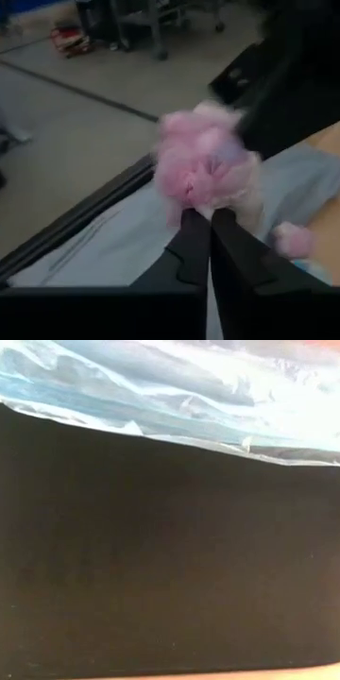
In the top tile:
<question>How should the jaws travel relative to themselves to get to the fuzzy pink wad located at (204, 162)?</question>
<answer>2 mm left, 18 mm up, 16 mm forward</answer>
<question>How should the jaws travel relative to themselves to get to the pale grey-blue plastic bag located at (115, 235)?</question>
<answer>98 mm left, 153 mm down, 243 mm forward</answer>
